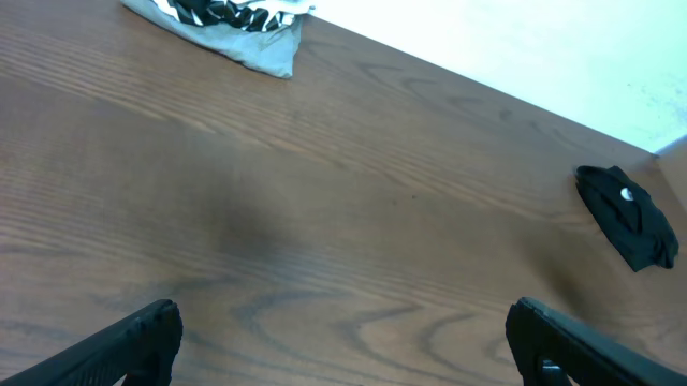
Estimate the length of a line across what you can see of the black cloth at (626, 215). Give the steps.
Actual size ≈ 11.4 cm
Edge pixels: (604, 232), (650, 198)
Size in pixels = √((650 − 604)² + (232 − 198)²) = 57 px
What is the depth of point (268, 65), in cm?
51.9
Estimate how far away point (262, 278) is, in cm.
37.3
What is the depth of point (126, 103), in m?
0.417
